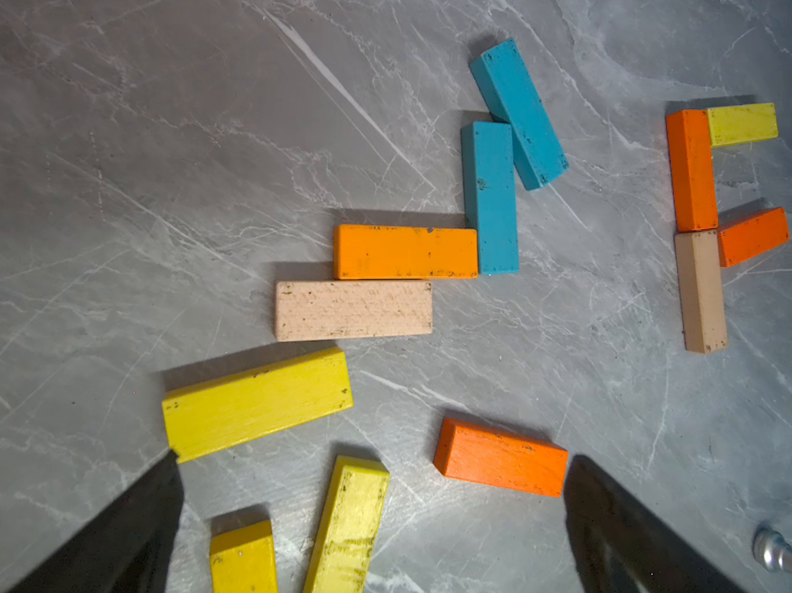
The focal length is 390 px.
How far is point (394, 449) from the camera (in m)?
0.231
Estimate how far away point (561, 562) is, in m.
0.268
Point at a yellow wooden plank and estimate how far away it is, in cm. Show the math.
Location: (243, 555)
Edges: (211, 572), (275, 566)
Size in pixels = √((275 − 211)² + (572 − 566)²) = 64 px
True size ≈ 2.9 cm
Depth = focal length × true size ÷ size in pixels = 390 × 2.9 ÷ 64 = 17.7 cm
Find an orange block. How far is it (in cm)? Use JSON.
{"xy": [484, 456], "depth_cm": 23.5}
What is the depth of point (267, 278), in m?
0.211
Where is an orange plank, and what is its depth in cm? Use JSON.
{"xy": [749, 237], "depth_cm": 32.4}
